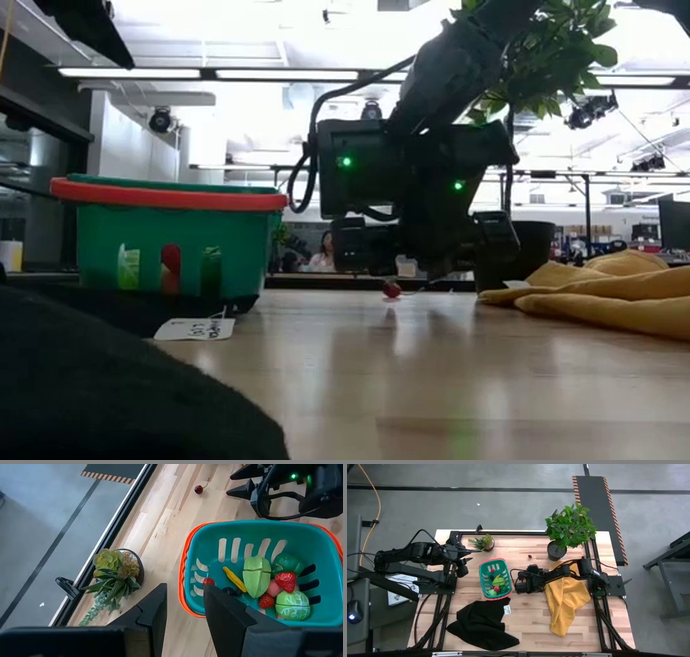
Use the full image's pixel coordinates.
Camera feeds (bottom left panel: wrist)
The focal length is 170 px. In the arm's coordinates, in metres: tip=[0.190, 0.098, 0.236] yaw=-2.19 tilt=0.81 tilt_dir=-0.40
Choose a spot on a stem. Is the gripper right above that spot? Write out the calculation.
Stem: at (205, 485)
Where the gripper would land: (207, 625)
Gap right in the image ≈ 0.025 m
Gap up in the image ≈ 0.354 m
Image right, in the arm's axes = (cos(yaw), sin(yaw)) = (cos(-2.19), sin(-2.19)) = (-0.580, -0.814)
Image up, in the arm's axes = (-sin(yaw), cos(yaw)) = (0.814, -0.580)
Move = gap right × image right + gap up × image up = 0.025 × (-0.580, -0.814) + 0.354 × (0.814, -0.580) = (0.274, -0.226) m
Target = tip + move = (0.190, 0.098) + (0.274, -0.226) = (0.464, -0.128) m
Length of the move = √(0.274² + (-0.226)²) = 0.355 m
Lined up (within 0.02 m)? 0.355 ≥ 0.02, so no
